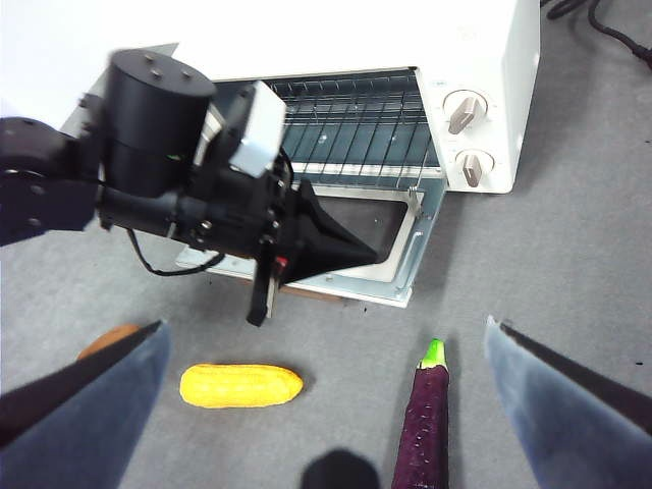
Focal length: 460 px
How do I reposition the tool tip sideways and up or down so it's aimed at the eggplant @ (422, 460) (inches)?
Answer: 2.8 to the right; 8.7 down
Looking at this frame, how far are the fingertips from the corn @ (209, 386) (inches)? Just the number.
Answer: 14.5
What is the remaining forward travel for the fingers to reach the eggplant @ (422, 460) (inches)? Just the number.
Answer: 6.4
